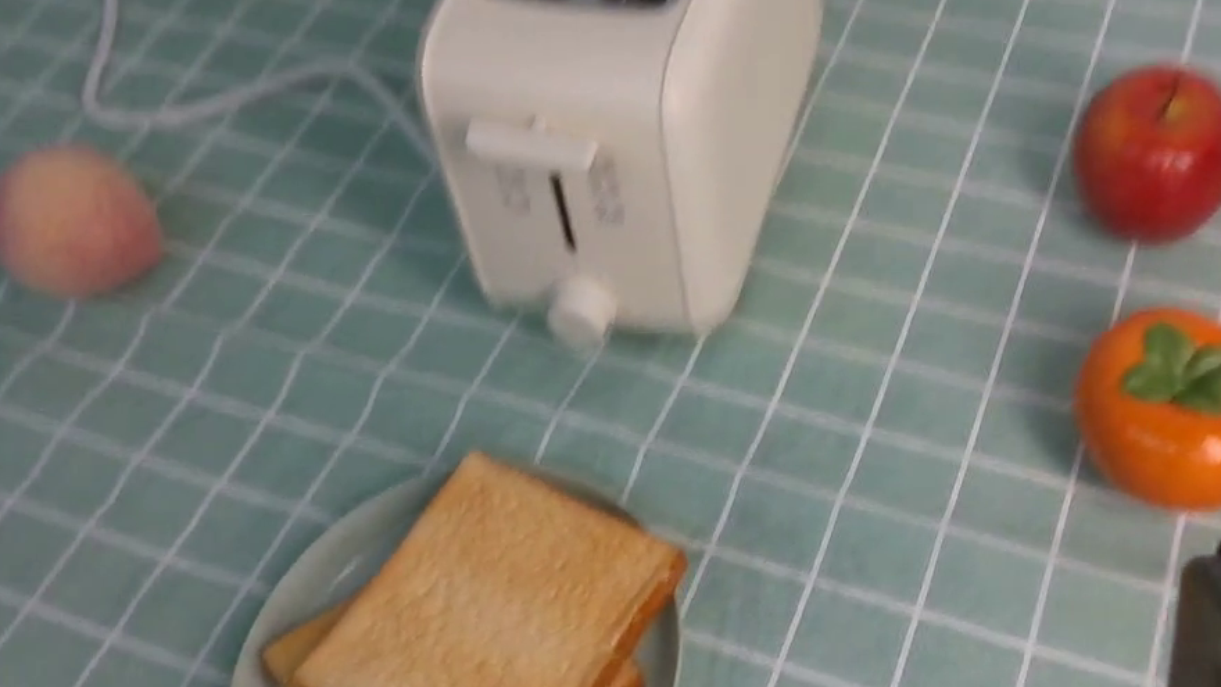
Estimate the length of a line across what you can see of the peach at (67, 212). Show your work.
Physical size ≈ 8.1 cm
Opposite edges: (46, 148), (95, 296)
Apparent size = √((95 - 46)² + (296 - 148)²) = 156 px
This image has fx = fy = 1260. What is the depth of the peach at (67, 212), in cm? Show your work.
Depth = focal length · physical size / apparent size = 1260 · 8.1 / 156 = 65.4 cm
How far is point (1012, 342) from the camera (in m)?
0.622
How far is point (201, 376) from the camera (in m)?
0.660
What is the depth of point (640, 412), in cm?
61.6
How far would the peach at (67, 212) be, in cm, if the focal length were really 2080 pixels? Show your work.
Depth = focal length · physical size / apparent size = 2080 · 8.1 / 156 = 108.0 cm
